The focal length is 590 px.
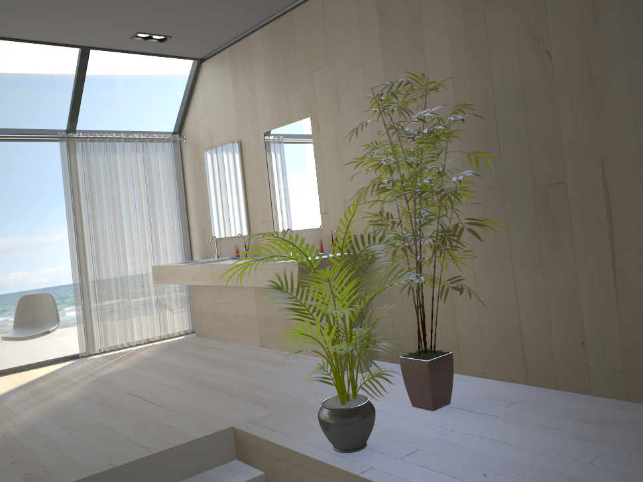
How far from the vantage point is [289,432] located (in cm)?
296

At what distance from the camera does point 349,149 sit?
13.8ft

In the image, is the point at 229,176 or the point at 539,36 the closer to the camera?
the point at 539,36

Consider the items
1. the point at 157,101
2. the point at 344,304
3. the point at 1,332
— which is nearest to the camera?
the point at 344,304

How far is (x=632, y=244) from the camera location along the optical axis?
2.77 metres

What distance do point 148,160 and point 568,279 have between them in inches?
169

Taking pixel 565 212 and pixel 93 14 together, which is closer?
pixel 565 212

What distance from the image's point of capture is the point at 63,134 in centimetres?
539

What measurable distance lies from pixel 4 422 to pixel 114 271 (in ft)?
6.98

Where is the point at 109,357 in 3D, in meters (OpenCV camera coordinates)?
(-1.93, 1.06, 5.41)

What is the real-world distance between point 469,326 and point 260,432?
4.55ft

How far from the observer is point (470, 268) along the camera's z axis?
11.5ft

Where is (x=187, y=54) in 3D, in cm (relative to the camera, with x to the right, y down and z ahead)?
(-128, -178, 553)

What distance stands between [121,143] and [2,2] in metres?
1.90

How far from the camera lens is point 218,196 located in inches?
224

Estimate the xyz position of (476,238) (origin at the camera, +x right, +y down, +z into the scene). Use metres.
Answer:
(0.91, -0.01, 3.45)

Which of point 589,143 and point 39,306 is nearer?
point 589,143

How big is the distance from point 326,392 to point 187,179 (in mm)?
3383

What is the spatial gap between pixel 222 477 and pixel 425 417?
1.04 meters

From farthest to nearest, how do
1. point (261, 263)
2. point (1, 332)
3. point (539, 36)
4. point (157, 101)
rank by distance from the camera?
1. point (157, 101)
2. point (1, 332)
3. point (261, 263)
4. point (539, 36)

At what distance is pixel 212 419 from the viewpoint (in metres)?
3.29

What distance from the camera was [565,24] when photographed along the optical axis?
9.47 ft

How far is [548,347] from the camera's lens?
317cm
